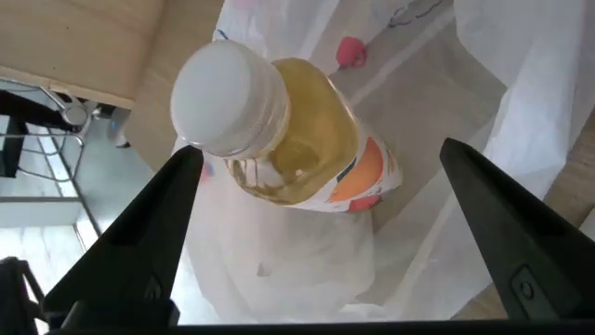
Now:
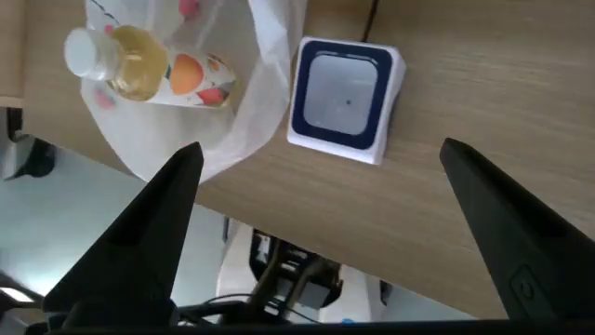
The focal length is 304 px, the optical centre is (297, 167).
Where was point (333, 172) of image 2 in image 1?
out of view
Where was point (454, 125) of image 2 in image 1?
out of view
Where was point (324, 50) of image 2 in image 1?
out of view
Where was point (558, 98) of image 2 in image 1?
out of view
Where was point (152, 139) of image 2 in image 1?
[242, 230]
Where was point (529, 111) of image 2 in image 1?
out of view
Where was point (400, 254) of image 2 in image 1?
out of view
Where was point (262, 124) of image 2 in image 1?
[442, 301]
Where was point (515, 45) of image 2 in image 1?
out of view
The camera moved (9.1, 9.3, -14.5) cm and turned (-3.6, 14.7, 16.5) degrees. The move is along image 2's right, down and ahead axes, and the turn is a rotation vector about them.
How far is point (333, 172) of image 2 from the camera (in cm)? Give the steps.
Same point in image 1: out of view, so can't triangulate
Estimated depth ≈ 33.4 cm
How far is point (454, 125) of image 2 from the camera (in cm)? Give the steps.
Same point in image 1: out of view, so can't triangulate
Estimated depth ≈ 28.4 cm
